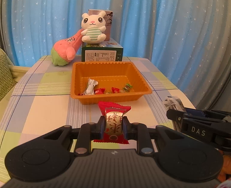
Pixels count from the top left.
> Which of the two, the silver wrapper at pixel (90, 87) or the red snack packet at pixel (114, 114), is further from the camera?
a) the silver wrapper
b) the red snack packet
a
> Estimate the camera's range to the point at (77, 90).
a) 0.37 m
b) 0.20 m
a
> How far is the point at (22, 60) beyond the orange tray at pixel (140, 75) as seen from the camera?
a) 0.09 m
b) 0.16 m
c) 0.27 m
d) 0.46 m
d
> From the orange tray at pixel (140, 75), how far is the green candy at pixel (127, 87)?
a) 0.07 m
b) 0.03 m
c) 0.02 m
a
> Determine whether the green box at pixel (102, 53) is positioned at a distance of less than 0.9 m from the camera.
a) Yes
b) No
a
